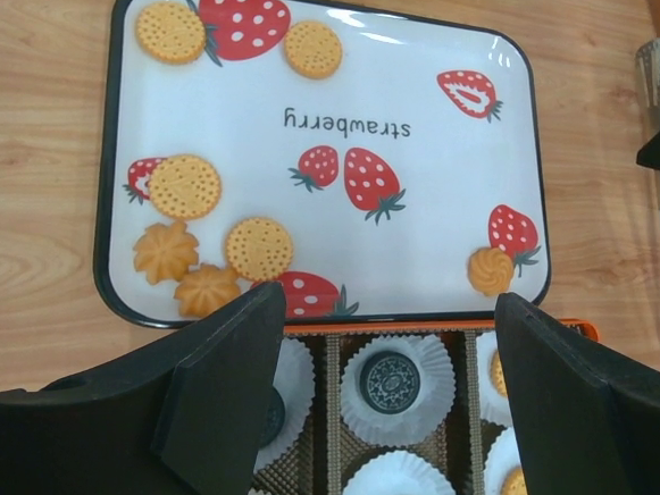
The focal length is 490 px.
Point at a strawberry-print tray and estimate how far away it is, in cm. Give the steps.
Location: (381, 156)
Endpoints: (102, 150), (539, 150)
Apparent size = 539 - 102 = 437 px
Actual size: about 36.1 cm
Depth = focal length * actual size / apparent size = 490 * 36.1 / 437 = 40.5 cm
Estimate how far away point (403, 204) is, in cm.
41.1
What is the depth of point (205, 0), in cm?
38.2
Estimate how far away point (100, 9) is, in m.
0.362
